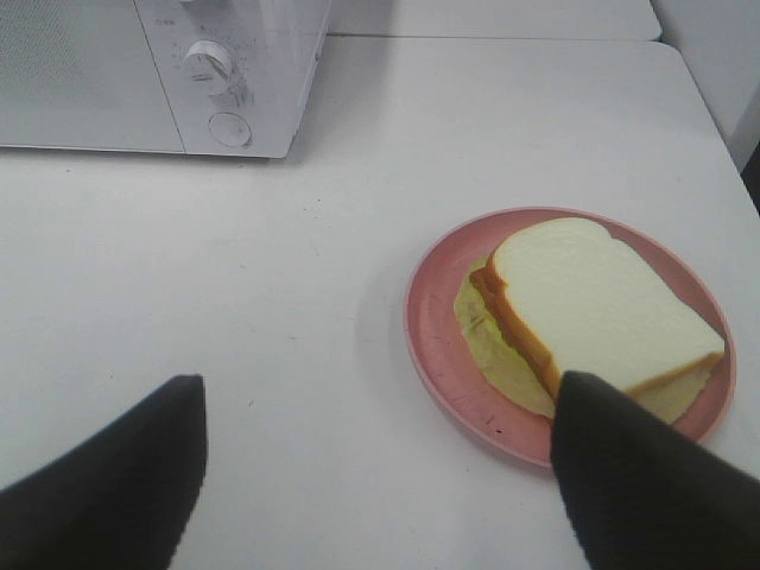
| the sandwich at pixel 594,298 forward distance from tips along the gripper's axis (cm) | 23.6 |
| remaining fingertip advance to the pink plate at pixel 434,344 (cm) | 25.4 |
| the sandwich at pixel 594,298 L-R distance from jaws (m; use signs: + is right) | 0.139 |
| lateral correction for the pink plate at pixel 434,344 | right |
